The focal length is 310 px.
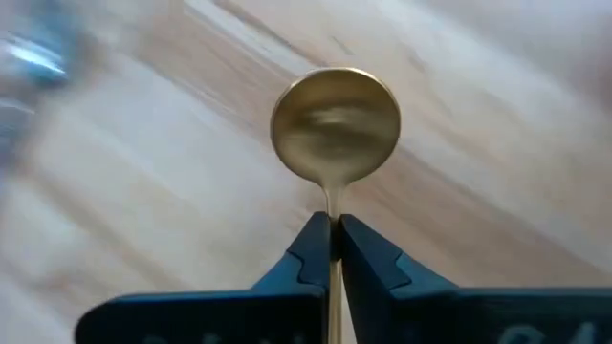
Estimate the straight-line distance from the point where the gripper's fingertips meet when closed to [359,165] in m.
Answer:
0.022

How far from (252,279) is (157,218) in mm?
57

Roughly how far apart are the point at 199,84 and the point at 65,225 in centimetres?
10.2

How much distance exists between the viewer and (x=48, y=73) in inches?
6.48

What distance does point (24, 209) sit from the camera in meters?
0.163

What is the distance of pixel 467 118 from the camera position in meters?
0.137

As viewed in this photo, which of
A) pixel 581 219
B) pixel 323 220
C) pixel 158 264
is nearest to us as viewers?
pixel 323 220

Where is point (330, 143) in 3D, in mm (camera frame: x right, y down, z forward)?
(6, -10, 108)

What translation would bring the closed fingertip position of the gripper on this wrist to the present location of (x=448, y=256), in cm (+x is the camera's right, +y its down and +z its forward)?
(4.9, 1.9, 2.6)

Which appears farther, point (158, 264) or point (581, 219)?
point (158, 264)

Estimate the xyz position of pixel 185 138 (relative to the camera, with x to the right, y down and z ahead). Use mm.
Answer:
(-63, -17, 154)

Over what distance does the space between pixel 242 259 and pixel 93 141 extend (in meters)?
0.100

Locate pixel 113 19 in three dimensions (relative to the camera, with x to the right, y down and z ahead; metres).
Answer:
(-0.105, -0.081, 0.162)

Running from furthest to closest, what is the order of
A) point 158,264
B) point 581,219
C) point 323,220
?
1. point 158,264
2. point 581,219
3. point 323,220

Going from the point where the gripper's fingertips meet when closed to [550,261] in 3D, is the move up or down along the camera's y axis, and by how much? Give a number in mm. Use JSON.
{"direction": "down", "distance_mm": 19}

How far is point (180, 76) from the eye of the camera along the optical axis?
0.510 ft

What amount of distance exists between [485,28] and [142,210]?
0.184 meters

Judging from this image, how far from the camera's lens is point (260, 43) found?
151 millimetres

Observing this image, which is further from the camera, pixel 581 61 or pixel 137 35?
pixel 137 35

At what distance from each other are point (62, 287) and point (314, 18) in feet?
0.611

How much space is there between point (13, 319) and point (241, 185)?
141 mm

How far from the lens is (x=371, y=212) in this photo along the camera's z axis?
0.141 meters

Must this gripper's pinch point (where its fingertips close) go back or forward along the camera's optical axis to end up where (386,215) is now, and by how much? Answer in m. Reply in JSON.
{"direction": "forward", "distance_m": 0.030}

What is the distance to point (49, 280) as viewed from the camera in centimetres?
15.9

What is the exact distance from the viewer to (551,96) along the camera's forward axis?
5.23 inches

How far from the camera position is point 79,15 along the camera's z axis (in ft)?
0.539
